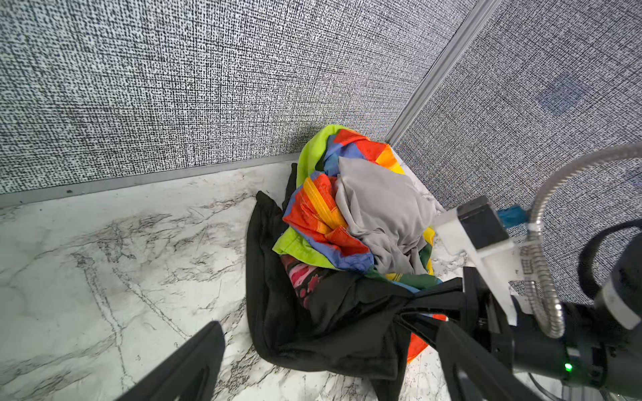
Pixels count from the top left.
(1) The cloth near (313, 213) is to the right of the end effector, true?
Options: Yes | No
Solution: No
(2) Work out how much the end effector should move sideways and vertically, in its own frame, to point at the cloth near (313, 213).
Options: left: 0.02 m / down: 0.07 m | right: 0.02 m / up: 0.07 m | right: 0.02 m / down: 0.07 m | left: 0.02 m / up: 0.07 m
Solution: left: 0.02 m / down: 0.07 m
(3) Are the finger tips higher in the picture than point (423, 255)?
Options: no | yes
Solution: no
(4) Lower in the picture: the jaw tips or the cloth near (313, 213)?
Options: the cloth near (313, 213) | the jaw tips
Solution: the jaw tips
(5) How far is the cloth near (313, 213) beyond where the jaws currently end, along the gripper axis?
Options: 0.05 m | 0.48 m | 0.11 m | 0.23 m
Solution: 0.23 m
